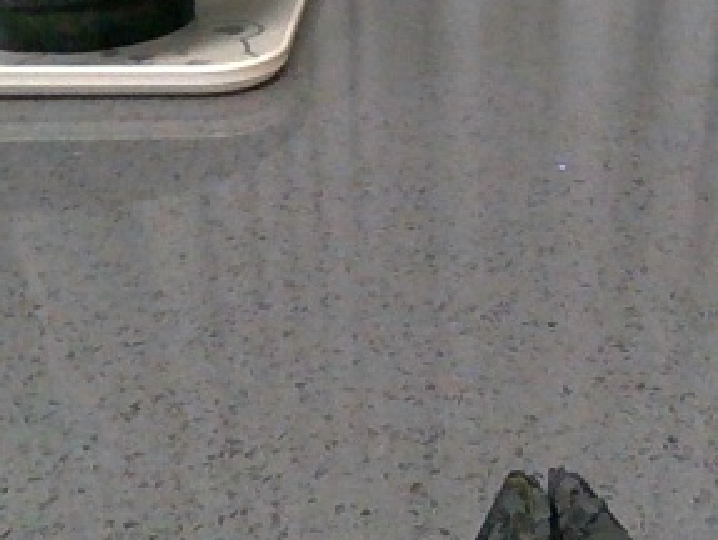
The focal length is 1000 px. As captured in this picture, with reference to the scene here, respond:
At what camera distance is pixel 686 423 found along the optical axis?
0.231 m

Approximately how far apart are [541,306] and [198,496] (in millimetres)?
113

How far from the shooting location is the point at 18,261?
12.40 inches

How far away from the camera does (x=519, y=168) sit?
0.363 metres

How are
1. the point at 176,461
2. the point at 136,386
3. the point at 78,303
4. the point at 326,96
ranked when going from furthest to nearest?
the point at 326,96
the point at 78,303
the point at 136,386
the point at 176,461

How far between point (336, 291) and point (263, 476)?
0.081 metres

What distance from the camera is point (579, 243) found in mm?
311

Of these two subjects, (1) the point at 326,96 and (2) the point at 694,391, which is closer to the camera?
(2) the point at 694,391

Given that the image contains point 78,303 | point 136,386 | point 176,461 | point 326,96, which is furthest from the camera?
point 326,96

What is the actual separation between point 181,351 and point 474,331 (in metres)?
0.078

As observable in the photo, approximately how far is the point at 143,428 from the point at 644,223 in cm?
17.4

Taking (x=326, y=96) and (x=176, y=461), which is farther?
(x=326, y=96)

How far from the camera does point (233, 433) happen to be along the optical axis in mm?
236

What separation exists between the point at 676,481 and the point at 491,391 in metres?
0.051

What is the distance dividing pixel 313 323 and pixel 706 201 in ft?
0.486

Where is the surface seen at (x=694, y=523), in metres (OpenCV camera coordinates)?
(0.070, 0.053, 0.203)

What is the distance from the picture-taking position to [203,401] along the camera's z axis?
24.8 cm

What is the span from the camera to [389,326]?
0.275 meters

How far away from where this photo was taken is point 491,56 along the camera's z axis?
474mm

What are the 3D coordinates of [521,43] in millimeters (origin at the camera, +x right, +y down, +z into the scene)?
(81, -113, 492)

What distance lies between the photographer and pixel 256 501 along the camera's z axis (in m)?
0.216

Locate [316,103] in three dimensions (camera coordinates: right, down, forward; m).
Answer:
(-0.017, -0.071, 0.428)
